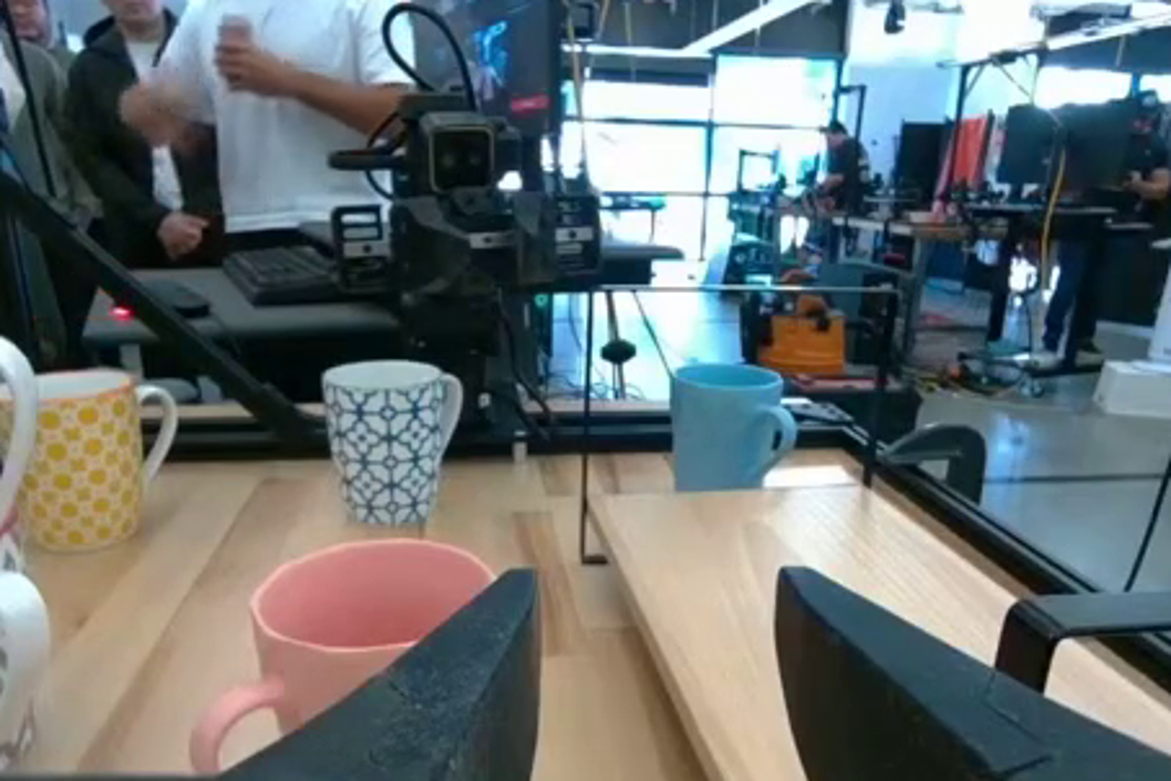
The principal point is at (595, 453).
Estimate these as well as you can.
(1) Hey, could you tell me where the white handle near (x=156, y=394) sits relative to the gripper camera? Give me x, y, z in cm, with the axes defined as x forward, y right, z up.
Solution: [59.0, -30.9, 4.0]
